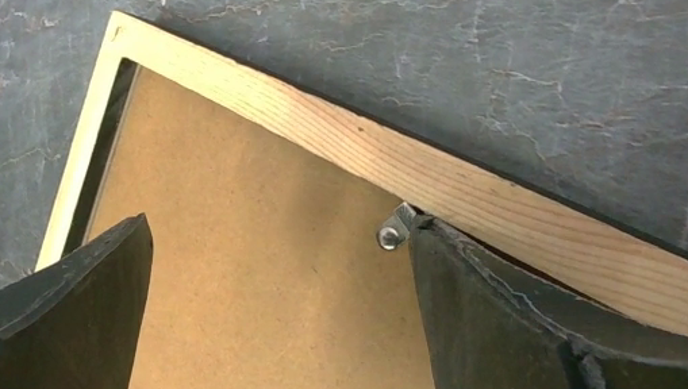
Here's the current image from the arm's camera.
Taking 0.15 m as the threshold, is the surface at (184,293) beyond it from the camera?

Yep

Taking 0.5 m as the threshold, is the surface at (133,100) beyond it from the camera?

Nope

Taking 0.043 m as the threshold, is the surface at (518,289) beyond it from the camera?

Yep

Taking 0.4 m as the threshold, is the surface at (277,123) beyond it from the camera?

Nope

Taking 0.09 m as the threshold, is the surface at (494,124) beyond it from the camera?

Yep

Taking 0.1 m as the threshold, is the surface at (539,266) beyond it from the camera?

Yep

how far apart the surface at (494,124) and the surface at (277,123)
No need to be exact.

~0.06 m

